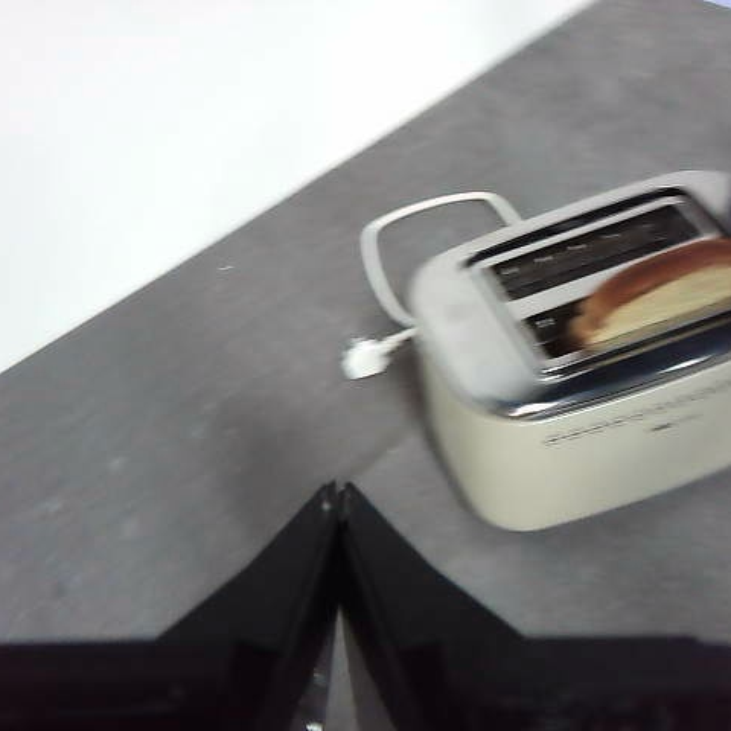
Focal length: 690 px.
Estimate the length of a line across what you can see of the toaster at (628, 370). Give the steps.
Physical size ≈ 21.5 cm
Edges: (577, 203), (665, 489)
Size in the image = √((665 - 577)² + (489 - 203)²) = 299 px
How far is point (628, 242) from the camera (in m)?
0.480
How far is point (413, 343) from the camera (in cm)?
67.2
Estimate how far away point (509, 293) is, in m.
0.452
